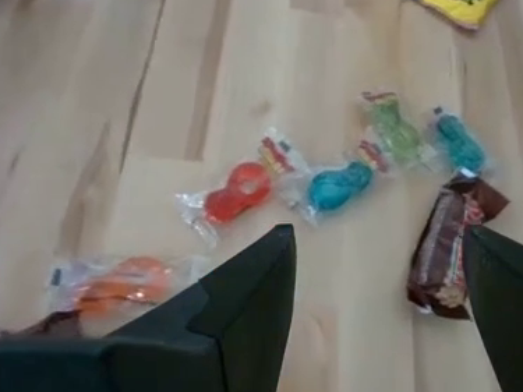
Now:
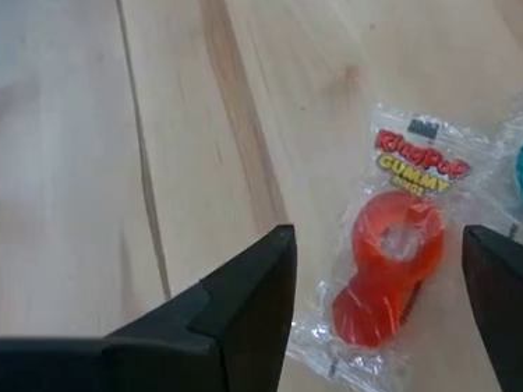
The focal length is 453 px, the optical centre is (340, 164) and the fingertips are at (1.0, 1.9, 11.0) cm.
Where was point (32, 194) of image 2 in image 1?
[61, 69]
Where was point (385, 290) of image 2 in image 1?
[233, 201]
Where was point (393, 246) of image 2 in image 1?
[246, 186]
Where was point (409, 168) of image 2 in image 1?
[270, 157]
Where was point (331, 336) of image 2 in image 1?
[199, 209]
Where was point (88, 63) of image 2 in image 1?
[129, 17]
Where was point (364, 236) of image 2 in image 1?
[236, 176]
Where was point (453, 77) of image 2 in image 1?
[309, 132]
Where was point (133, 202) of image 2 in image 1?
[123, 105]
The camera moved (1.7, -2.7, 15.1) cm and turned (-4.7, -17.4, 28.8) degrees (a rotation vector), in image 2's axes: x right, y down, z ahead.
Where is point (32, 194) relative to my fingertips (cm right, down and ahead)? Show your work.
In image 1: (61, 69)
Lens distortion: small
Corrected for the turn = (61, 69) rotated by (4.7, 17.4, -28.8) degrees = (202, 144)
Shift in x = 202 - 32 = 170 px
Pixels from centre = 202 - 340 = -138 px
Depth = (focal length * move right - pixels from centre * move ahead) / shift = (453 * 1.7 - (-138) * 15.1) / 170 = (770.1 - (-2083.8)) / 170 = 2853.9 / 170 = 16.8 cm
Right of the camera = (x - centre x) * depth / focal length = (32 - 340) * 16.8 / 453 = -11.4 cm
Down from the camera = (y - centre y) * depth / focal length = (194 - 164) * 16.8 / 453 = 1.1 cm
From the fingertips = (right, down, depth) - fingertips = (-11.4, 1.1, 16.8) - (1.0, 1.9, 11.0) = (-12.4, -0.8, 5.8) cm
Is that point where the fingertips would close? no
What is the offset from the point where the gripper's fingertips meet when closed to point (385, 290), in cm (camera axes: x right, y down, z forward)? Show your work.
In image 1: (233, 201)
Lens distortion: small
Corrected for the turn = (233, 201) rotated by (4.7, 17.4, -28.8) degrees = (388, 177)
Shift in y = 177 - 290 = -113 px
Pixels from centre = 177 - 164 = 13 px
Depth = (focal length * move down - pixels from centre * move ahead) / shift = (453 * (-2.7) - 13 * 15.1) / (-113) = (-1223.1 - 196.3) / (-113) = -1419.4 / (-113) = 12.6 cm
Right of the camera = (x - centre x) * depth / focal length = (385 - 340) * 12.6 / 453 = 1.3 cm
Down from the camera = (y - centre y) * depth / focal length = (290 - 164) * 12.6 / 453 = 3.5 cm
From the fingertips = (right, down, depth) - fingertips = (1.3, 3.5, 12.6) - (1.0, 1.9, 11.0) = (0.3, 1.6, 1.6) cm
Is that point where the fingertips would close? no
